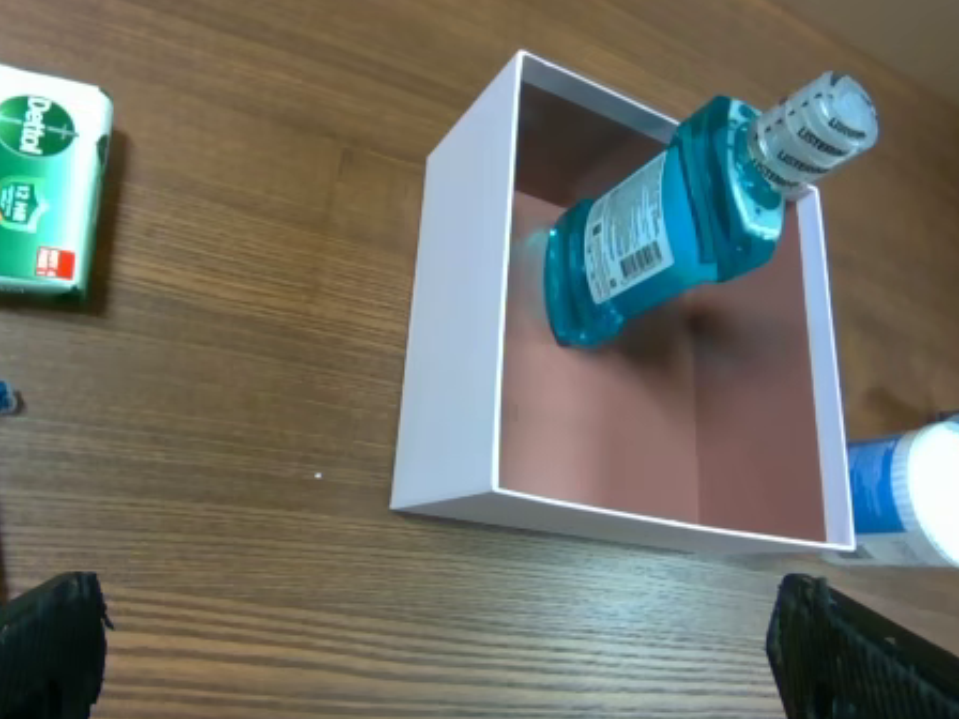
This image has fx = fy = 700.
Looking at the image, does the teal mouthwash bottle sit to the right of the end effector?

Yep.

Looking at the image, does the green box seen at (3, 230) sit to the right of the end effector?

Nope.

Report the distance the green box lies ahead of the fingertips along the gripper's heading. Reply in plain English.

For the fingertips to be even with the green box, the arm must advance 6.8 inches.

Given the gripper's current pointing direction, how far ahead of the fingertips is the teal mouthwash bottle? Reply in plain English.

To be level with the teal mouthwash bottle, the gripper must still advance 8.6 inches.

